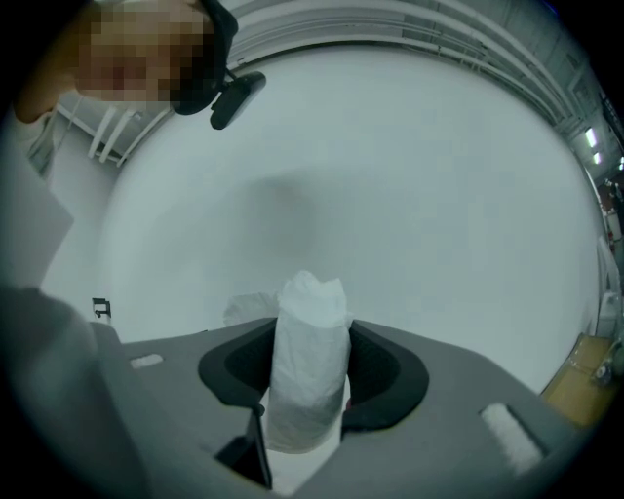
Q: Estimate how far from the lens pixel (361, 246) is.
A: Close to 0.228 metres.
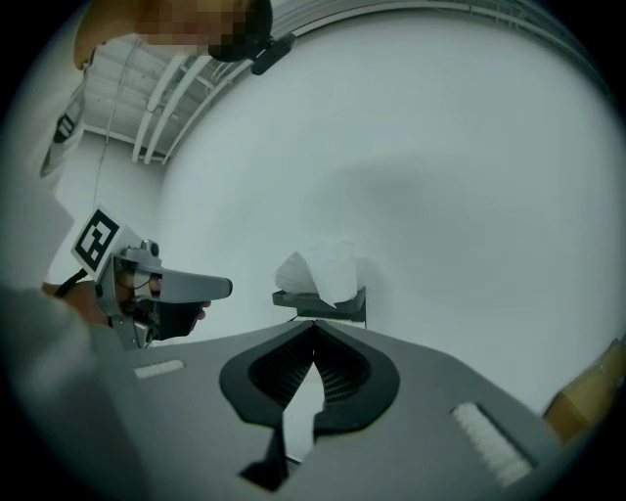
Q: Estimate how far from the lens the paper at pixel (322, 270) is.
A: Close to 0.219 metres.
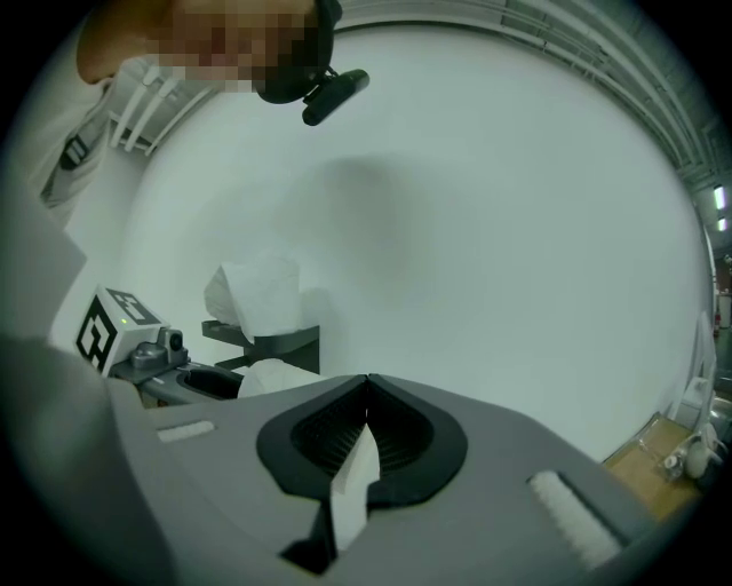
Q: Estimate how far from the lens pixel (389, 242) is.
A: Close to 0.257 metres.
